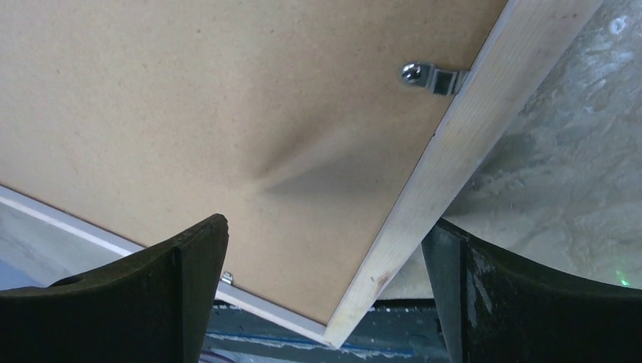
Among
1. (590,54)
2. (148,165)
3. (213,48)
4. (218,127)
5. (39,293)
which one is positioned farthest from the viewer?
(148,165)

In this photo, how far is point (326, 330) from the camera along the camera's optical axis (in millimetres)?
242

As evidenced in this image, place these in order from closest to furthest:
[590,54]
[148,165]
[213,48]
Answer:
1. [590,54]
2. [213,48]
3. [148,165]

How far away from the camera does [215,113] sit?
14.2 centimetres

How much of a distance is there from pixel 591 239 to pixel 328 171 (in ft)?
0.361

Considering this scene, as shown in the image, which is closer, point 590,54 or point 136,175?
point 590,54

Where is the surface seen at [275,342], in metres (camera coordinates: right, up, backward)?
(-0.055, -0.165, -0.348)

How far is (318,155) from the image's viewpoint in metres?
0.139

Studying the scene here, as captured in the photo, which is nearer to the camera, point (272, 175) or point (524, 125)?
point (524, 125)

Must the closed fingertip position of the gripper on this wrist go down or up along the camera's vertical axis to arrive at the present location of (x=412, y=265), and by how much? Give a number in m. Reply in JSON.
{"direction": "down", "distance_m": 0.029}

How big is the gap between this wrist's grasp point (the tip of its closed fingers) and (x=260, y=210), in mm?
44

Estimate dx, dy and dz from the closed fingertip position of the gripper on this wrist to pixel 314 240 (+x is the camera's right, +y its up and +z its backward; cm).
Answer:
(-0.5, -1.4, -2.9)

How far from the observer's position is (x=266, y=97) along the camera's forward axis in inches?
5.03

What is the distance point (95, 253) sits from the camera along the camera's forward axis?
14.52 inches

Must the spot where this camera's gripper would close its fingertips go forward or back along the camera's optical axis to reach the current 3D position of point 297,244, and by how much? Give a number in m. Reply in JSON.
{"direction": "forward", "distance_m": 0.038}

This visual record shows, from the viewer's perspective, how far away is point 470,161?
0.111m

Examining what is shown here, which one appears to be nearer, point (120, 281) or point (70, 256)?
point (120, 281)

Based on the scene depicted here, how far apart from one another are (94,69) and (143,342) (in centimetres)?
12.9

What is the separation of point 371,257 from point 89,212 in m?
0.228

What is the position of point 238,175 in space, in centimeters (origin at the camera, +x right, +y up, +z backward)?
(-4.4, 0.6, -16.4)

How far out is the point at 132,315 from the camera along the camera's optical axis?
0.252 feet

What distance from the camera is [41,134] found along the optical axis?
0.660 feet

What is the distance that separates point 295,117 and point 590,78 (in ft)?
0.311

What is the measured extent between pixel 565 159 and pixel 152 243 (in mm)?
264

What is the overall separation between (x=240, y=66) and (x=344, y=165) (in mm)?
56

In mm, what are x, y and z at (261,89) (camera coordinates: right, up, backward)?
(-25, 37, -126)

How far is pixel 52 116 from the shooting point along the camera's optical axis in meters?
0.183
